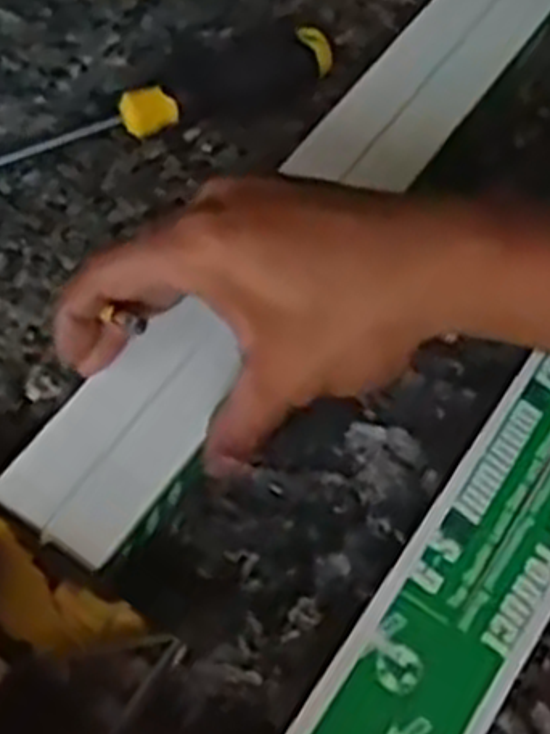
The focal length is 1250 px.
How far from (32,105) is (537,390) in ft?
0.879

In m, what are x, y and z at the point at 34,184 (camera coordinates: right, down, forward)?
(-0.109, -0.082, 0.554)

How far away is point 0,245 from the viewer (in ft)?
1.769

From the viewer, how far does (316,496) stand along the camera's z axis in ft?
1.609

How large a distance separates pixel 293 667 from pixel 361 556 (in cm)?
5.0

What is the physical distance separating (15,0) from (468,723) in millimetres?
408

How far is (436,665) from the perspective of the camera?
1.404 feet

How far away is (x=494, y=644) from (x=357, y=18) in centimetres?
33.5

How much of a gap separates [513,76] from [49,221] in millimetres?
239

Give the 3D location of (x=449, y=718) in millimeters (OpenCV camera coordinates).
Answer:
(54, 109, 419)

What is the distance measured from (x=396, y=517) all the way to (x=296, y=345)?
0.094 m

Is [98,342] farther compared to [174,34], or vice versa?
[174,34]

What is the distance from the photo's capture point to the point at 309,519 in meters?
0.485

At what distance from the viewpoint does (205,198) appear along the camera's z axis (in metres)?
0.428

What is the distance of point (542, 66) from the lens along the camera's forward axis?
2.007ft

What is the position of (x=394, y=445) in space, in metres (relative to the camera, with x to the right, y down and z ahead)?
(0.046, 0.029, 0.502)

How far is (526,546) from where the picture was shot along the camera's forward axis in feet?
1.485

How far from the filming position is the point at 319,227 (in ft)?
1.361

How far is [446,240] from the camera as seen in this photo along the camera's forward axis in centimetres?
40.7
